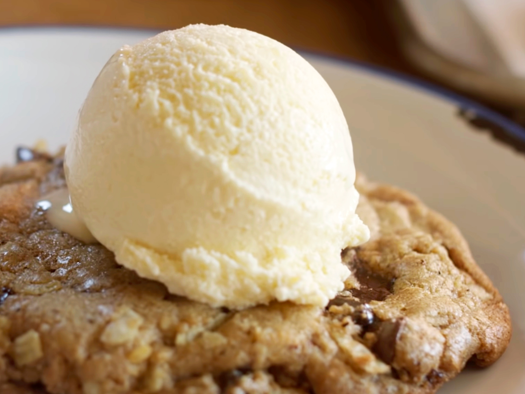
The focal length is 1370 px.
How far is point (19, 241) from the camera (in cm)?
26.9
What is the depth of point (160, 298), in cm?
25.2
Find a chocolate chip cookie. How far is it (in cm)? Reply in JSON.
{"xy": [171, 342], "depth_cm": 24.4}
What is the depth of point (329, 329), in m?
0.250
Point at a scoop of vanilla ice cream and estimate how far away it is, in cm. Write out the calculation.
Pixel: (218, 168)
Opposite edges: (99, 76), (348, 272)
Span in the image = √((348 - 99)² + (272 - 76)²) = 317 px
Real span ≈ 5.9 cm
Depth = focal length · real span / span in the image = 1370 · 5.9 / 317 = 25.5 cm
